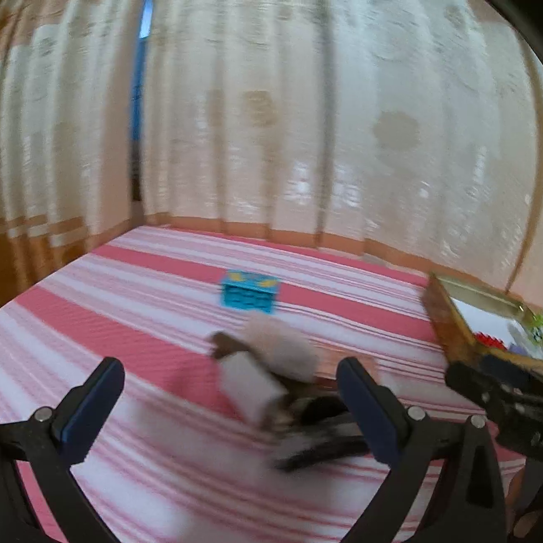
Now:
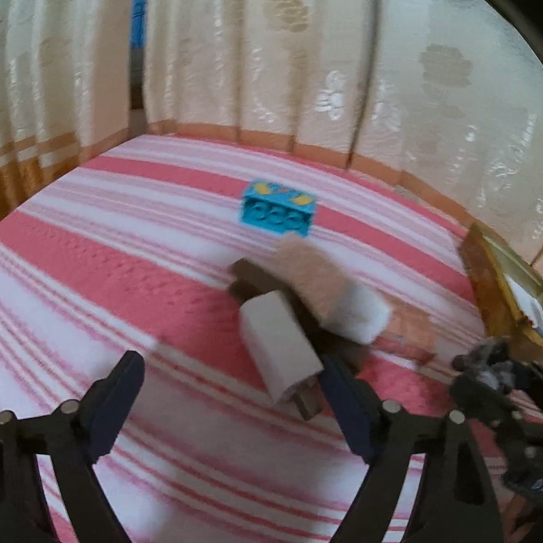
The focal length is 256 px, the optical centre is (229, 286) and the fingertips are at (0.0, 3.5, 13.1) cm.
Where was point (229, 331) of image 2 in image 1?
[211, 381]
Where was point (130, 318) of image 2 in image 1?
[136, 373]
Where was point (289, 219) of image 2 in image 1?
[258, 299]
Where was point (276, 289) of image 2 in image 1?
[240, 350]
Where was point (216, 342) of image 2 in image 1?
[201, 389]
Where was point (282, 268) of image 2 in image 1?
[245, 335]
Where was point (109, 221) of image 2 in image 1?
[116, 302]
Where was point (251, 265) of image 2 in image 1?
[227, 336]
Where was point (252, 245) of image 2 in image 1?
[228, 321]
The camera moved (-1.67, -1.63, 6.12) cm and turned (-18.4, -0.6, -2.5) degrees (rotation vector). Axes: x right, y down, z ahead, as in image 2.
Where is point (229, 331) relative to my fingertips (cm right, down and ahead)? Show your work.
In image 1: (211, 381)
Lens distortion: too large to triangulate
Depth by eye: about 15.2 cm
Right of the camera = (x - centre x) * depth / focal length = (229 - 229) * 15.2 / 256 = 0.0 cm
Down from the camera = (y - centre y) * depth / focal length = (331 - 286) * 15.2 / 256 = 2.7 cm
Offset = (right, down, depth) - fingertips = (0.0, 2.7, 15.2) - (0.0, 3.5, 13.1) = (0.0, -0.8, 2.1) cm
Is that point where the fingertips would close? no
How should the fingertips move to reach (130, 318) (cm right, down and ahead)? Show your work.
In image 1: (136, 373)
Lens distortion: too large to triangulate
Depth by eye: about 15.1 cm
Right of the camera: about -6.2 cm
Down from the camera: about 2.0 cm
Offset = (right, down, depth) - fingertips = (-6.2, 2.0, 15.1) - (0.0, 3.5, 13.1) = (-6.2, -1.5, 2.0) cm
Is that point where the fingertips would close? no
